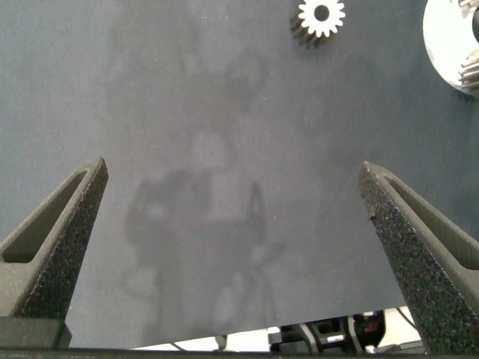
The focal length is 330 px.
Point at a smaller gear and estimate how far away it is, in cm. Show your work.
Pixel: (317, 21)
Opposite edges: (291, 21), (342, 21)
Span in the image = 342 − 291 = 51 px
Actual span ≈ 4.5 cm
Depth = focal length × actual span ÷ span in the image = 330 × 4.5 ÷ 51 = 29.1 cm
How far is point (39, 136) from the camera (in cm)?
30.0
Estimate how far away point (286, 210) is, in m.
0.320
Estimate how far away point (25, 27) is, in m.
0.294
